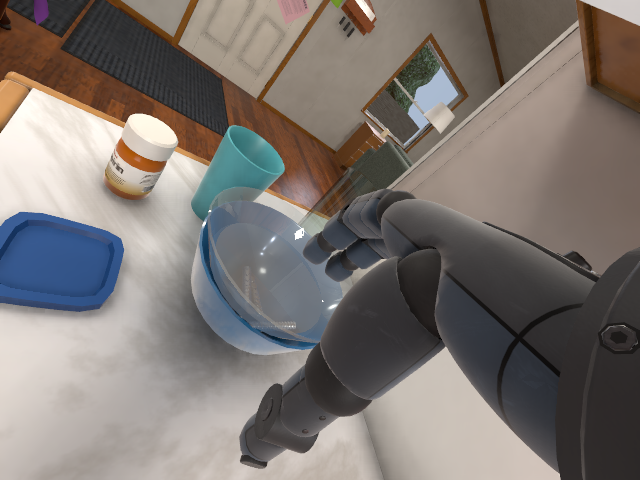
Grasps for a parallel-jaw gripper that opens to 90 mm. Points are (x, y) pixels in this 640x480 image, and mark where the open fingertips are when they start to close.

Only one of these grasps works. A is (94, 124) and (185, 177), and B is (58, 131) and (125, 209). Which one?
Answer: A

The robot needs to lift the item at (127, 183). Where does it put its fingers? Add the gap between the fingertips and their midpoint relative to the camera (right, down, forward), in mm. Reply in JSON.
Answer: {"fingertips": [[101, 136], [176, 173]], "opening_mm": 62, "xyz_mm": [-162, -76, 258]}

